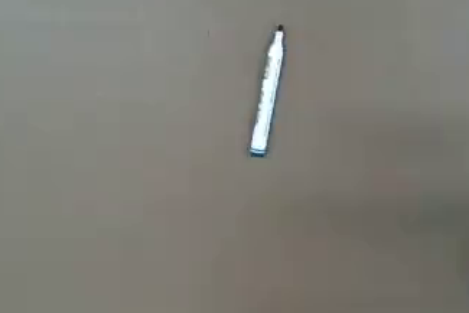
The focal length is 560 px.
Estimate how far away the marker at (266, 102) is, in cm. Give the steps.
Real size ≈ 13.6 cm
Opposite edges: (257, 156), (280, 26)
Size in the image = sqrt((280 - 257)^2 + (156 - 26)^2) = 132 px
Depth = focal length * real size / size in the image = 560 * 13.6 / 132 = 57.7 cm
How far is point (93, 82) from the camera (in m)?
0.581
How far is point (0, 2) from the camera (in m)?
0.567
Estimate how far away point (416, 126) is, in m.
0.593
